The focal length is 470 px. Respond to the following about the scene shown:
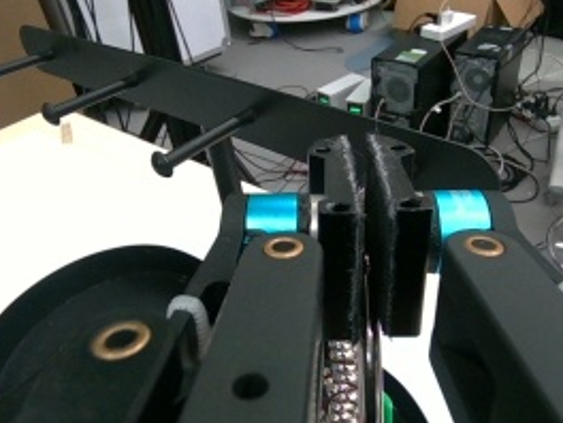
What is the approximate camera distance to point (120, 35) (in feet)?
5.527

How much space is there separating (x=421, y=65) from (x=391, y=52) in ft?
0.425

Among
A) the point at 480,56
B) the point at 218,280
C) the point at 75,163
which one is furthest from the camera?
the point at 480,56

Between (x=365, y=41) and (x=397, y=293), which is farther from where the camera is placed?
(x=365, y=41)

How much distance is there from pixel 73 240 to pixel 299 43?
234.4 centimetres

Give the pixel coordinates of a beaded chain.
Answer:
[340,396]

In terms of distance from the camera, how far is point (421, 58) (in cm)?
137.5

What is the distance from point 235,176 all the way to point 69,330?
0.643 feet

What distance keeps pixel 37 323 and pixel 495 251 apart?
34.9 cm

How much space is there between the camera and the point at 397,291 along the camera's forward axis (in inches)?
3.40

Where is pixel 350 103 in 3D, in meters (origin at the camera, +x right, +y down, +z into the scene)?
(0.249, -0.385, 1.635)

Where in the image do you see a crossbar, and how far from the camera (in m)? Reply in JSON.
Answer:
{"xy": [295, 124], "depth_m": 0.162}

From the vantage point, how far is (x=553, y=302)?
59 millimetres

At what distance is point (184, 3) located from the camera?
6.756 feet

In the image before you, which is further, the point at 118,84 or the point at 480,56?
the point at 480,56

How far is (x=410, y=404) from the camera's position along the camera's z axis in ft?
0.762

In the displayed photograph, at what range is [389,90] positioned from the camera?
1.442 meters

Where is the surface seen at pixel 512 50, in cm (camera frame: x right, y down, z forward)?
(75.3, -52.4, 143.6)

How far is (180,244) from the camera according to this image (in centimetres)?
39.8
